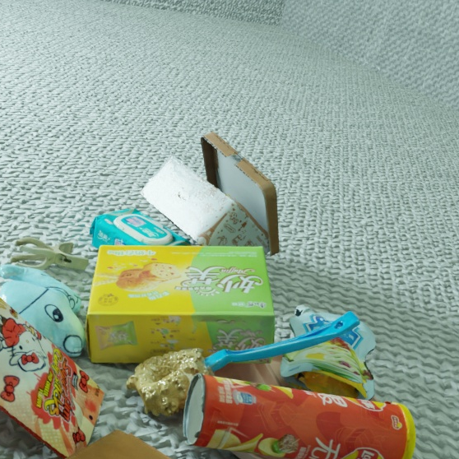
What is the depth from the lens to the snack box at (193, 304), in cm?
88.8
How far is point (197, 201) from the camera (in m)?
1.028
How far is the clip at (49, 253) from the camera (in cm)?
99.9
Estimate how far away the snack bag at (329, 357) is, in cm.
90.9
